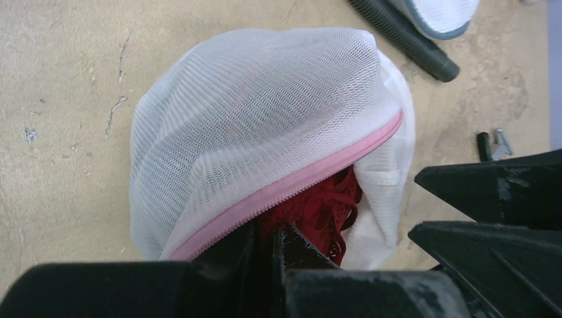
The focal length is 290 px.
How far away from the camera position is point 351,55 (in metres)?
0.110

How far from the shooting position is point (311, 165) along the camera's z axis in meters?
0.092

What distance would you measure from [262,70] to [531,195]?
17.9cm

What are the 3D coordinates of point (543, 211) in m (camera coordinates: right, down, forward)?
(0.160, 0.031, 0.175)

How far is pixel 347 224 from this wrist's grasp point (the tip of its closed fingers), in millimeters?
63

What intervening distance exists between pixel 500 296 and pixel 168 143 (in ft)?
0.580

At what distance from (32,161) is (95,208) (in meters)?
0.045

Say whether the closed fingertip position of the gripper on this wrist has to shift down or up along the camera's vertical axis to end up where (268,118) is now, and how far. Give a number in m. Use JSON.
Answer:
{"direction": "up", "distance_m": 0.041}

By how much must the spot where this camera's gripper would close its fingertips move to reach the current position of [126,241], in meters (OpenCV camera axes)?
(-0.104, 0.031, 0.051)

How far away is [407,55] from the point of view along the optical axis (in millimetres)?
320

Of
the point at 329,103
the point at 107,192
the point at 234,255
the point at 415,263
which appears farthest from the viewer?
the point at 415,263

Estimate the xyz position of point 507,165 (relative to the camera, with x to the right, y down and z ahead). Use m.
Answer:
(0.136, 0.003, 0.172)

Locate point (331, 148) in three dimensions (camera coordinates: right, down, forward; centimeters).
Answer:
(1.5, -0.4, 9.5)

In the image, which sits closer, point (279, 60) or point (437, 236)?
point (279, 60)

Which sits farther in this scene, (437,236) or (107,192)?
(107,192)

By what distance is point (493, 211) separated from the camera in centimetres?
18.7

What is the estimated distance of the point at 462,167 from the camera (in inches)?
7.27

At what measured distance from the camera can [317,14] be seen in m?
0.263

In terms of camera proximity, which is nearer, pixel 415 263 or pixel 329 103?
pixel 329 103

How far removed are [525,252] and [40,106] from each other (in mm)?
273

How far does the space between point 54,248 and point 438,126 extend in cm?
39.2

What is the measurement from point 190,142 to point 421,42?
0.279 meters

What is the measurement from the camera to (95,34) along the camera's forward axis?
185 mm

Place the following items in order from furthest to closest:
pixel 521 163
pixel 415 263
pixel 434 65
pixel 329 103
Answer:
pixel 415 263, pixel 434 65, pixel 521 163, pixel 329 103

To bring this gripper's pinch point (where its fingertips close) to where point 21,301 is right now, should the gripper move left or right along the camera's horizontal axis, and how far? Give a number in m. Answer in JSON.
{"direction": "left", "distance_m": 0.022}

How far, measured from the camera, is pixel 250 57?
0.129 m

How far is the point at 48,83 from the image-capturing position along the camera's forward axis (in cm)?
17.5
